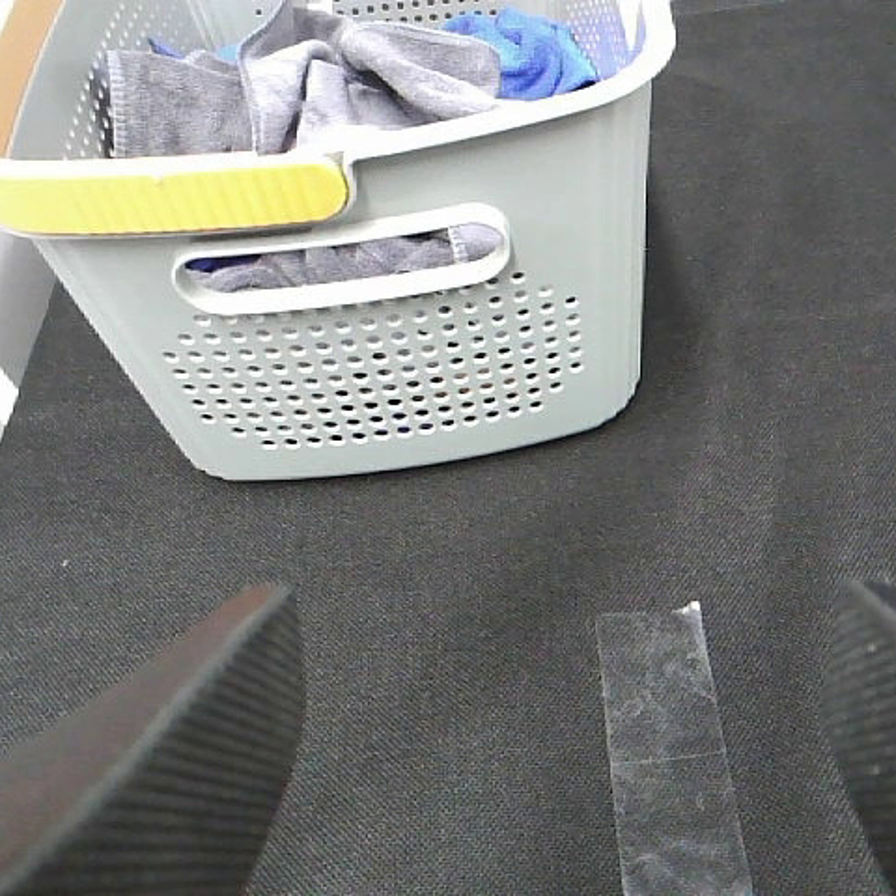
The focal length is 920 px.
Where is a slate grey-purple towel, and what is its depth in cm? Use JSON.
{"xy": [325, 84], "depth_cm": 47.0}
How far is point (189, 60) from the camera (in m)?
0.486
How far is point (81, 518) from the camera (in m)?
0.440
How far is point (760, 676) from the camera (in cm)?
36.5
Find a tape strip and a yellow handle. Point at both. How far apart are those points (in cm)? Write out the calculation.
Tape strip: at (669, 745), depth: about 35.0 cm
Yellow handle: at (155, 187), depth: about 29.9 cm
Difference in the image plane: about 26.2 cm
Depth difference = 35.0 - 29.9 = 5.1 cm
Total distance = sqrt(difference in the image plane^2 + depth difference^2) = sqrt(26.2^2 + 5.1^2) = 26.7 cm
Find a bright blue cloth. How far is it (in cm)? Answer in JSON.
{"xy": [536, 47], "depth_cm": 54.0}
